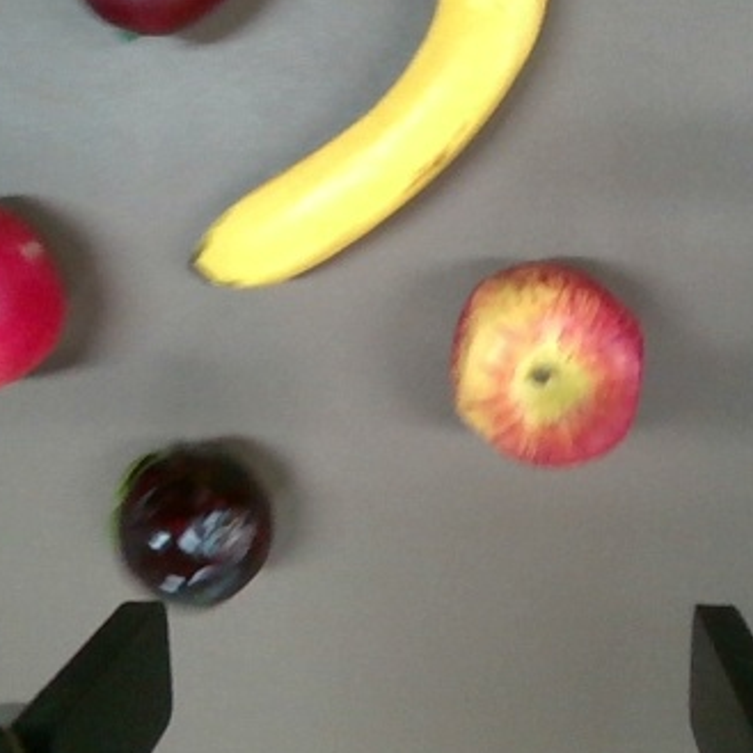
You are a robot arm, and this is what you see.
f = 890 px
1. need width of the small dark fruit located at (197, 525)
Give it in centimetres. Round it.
about 6 centimetres
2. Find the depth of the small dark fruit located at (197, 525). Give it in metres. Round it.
about 0.33 metres
